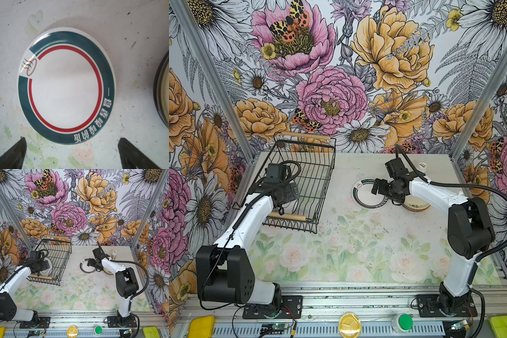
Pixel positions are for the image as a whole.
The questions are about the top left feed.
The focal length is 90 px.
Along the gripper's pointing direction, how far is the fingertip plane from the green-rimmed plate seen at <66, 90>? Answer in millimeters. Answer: 83 millimeters.
